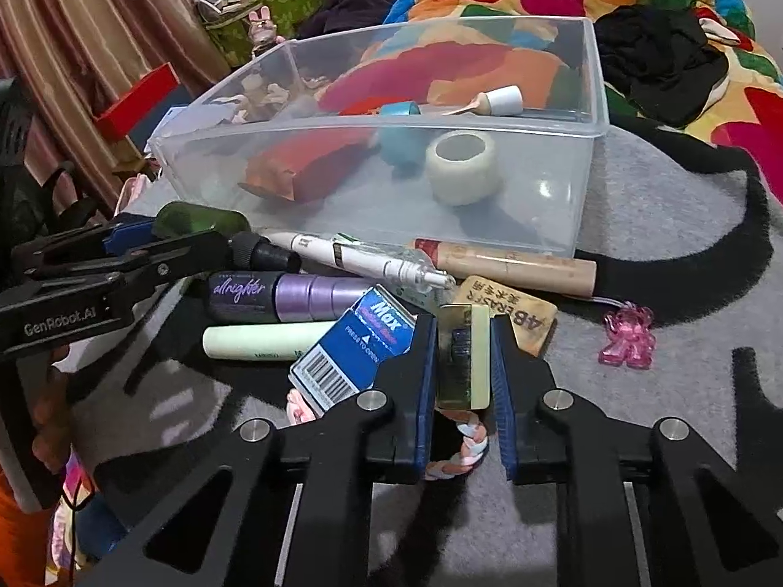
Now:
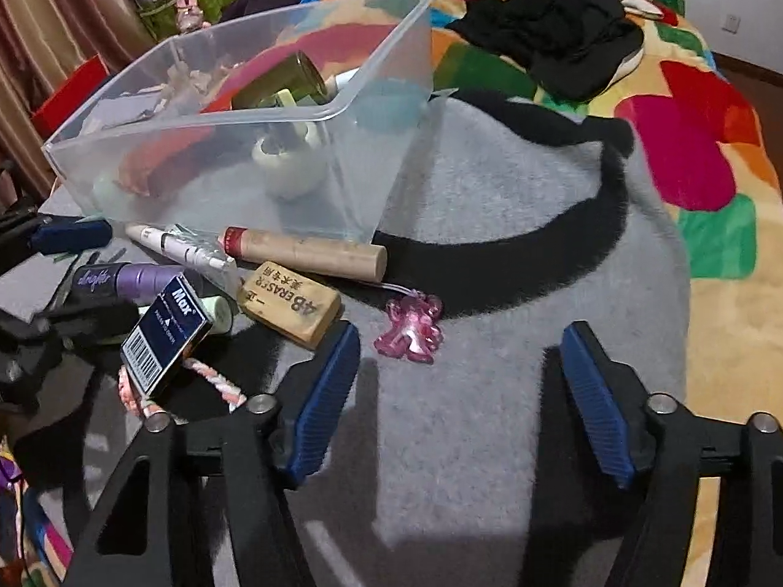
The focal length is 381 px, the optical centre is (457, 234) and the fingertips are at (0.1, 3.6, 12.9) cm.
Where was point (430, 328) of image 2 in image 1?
[647, 338]
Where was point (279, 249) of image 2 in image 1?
[488, 264]
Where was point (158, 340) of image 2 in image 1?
[353, 359]
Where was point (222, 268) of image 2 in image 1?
[442, 282]
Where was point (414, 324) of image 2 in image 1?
[631, 334]
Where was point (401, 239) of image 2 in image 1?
[598, 256]
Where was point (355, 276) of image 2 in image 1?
[570, 291]
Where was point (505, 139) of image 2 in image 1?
[670, 165]
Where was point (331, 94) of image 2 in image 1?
[486, 111]
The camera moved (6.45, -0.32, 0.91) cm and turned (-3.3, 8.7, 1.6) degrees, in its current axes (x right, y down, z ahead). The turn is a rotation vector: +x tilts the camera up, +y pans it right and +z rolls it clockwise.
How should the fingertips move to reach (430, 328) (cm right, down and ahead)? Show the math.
Same point in image 1: (647, 338)
Lens distortion: too large to triangulate
Estimated depth ≈ 13.6 cm
Right of the camera = (x - centre x) · depth / focal length = (430 - 457) · 13.6 / 381 = -1.0 cm
Down from the camera = (y - centre y) · depth / focal length = (328 - 234) · 13.6 / 381 = 3.4 cm
Offset = (right, down, depth) - fingertips = (-1.0, 3.4, 13.6) - (0.1, 3.6, 12.9) = (-1.1, -0.2, 0.7) cm
Between the fingers? maybe
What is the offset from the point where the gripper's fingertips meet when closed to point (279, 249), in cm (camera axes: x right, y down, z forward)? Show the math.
Same point in image 1: (488, 264)
Lens distortion: too large to triangulate
Estimated depth ≈ 14.9 cm
Right of the camera ≈ -7.5 cm
Down from the camera ≈ 0.6 cm
Offset = (right, down, depth) - fingertips = (-7.5, 0.6, 14.9) - (0.1, 3.6, 12.9) = (-7.6, -3.0, 2.0) cm
Between the fingers? no
